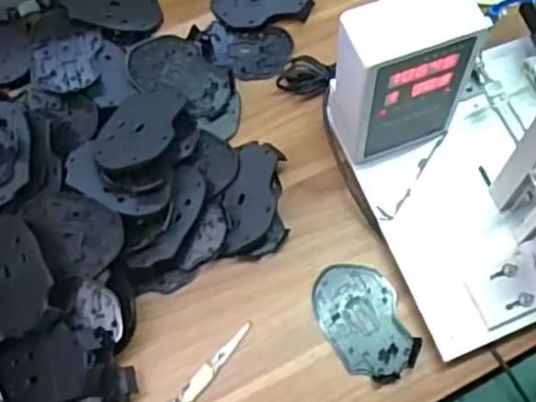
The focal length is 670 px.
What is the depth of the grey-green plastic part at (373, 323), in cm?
63.5
